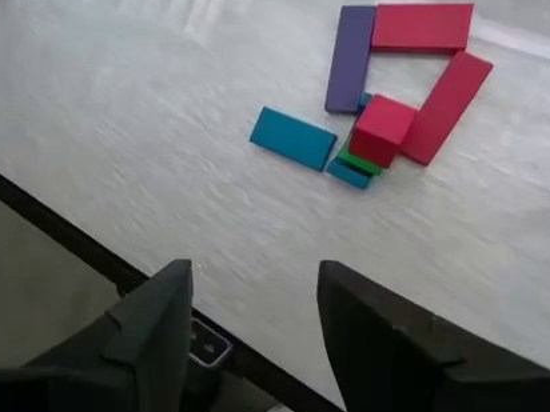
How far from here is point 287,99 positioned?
0.345 metres

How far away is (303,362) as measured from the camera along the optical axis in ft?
1.144

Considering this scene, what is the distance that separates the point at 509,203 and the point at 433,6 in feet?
0.463

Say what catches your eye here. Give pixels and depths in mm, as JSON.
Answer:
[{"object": "red cube", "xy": [381, 128], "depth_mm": 271}, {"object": "dark frame rail", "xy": [62, 230], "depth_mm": 411}, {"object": "purple bar", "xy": [351, 60], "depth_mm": 315}]

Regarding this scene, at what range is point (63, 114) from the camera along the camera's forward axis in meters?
0.407

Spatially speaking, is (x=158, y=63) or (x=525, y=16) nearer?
(x=525, y=16)

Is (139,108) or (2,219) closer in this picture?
(139,108)

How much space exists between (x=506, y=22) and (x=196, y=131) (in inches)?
9.25

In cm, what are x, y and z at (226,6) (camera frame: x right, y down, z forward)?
(-4.1, -16.6, 35.6)

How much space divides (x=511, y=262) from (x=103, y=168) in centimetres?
33.8

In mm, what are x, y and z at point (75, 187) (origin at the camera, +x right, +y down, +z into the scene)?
(-195, -18, 405)

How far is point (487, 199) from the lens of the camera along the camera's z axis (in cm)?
31.2

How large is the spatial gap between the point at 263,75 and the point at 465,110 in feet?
0.487

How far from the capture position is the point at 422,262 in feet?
1.063

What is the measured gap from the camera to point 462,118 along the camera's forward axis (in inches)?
12.36

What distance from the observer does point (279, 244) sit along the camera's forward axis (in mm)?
351

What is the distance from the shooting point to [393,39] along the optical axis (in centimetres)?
30.8

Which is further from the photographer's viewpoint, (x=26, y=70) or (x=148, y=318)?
(x=26, y=70)
